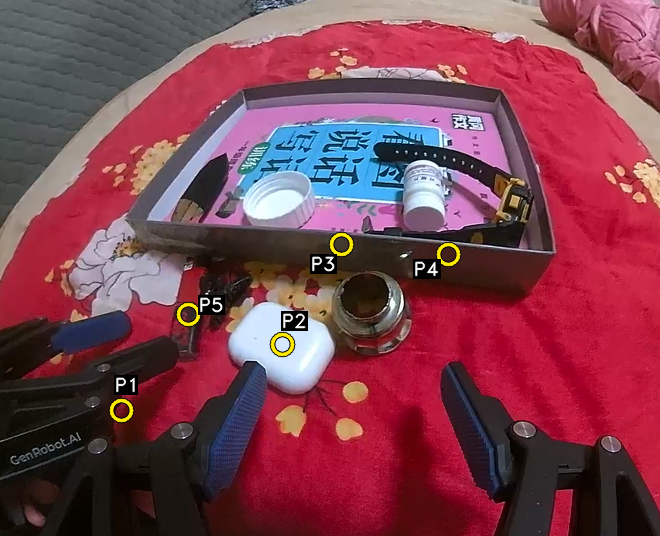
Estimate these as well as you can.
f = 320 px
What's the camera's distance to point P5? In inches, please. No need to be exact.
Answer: 8 inches.
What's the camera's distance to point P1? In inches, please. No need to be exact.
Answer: 6 inches.
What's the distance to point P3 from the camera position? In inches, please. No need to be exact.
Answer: 7 inches.
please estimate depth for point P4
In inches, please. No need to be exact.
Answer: 6 inches.
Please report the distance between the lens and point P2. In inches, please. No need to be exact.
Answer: 6 inches.
